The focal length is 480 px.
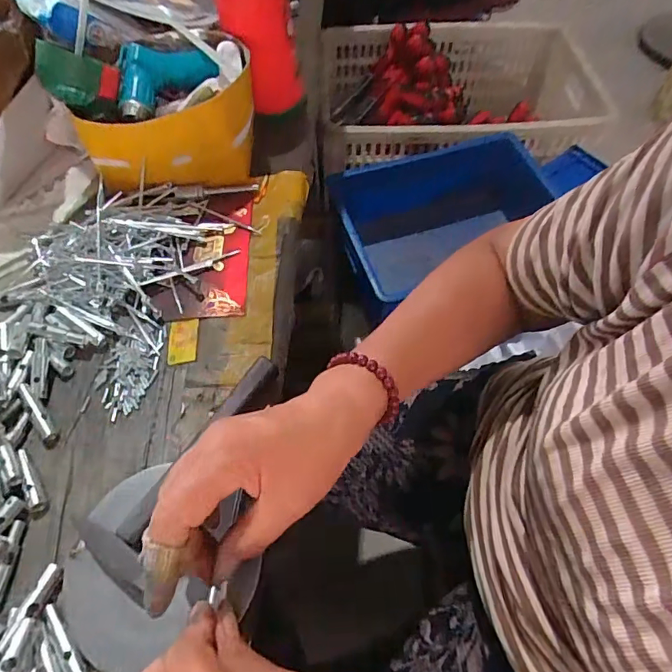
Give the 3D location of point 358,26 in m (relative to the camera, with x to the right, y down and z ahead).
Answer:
(0.067, -0.916, 1.414)

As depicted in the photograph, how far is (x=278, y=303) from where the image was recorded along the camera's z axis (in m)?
0.44

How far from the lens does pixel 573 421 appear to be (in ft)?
0.99

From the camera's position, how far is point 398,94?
1.21 m

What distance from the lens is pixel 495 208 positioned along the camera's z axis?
1132mm

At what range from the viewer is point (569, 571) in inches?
12.27

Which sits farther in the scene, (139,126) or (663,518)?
(139,126)

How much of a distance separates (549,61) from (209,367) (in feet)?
4.62

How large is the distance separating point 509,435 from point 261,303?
254mm

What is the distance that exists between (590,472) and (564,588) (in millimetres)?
92

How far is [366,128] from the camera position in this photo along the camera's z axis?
1.04m

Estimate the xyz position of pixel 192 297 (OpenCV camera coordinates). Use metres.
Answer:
(-0.132, -0.036, 0.440)

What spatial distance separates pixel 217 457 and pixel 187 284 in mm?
235

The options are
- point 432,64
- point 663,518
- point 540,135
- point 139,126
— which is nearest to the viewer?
point 663,518

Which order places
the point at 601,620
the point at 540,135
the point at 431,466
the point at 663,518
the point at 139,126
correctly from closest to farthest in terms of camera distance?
the point at 663,518, the point at 601,620, the point at 139,126, the point at 431,466, the point at 540,135

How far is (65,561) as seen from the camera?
31.8cm

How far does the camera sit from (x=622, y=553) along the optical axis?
271 mm

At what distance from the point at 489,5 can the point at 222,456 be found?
1823 mm

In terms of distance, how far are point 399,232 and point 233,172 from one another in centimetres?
65.2

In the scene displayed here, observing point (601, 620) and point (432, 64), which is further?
point (432, 64)

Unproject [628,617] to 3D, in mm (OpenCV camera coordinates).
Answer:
(163, 157, 266)

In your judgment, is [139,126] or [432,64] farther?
[432,64]

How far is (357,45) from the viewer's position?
4.595 ft
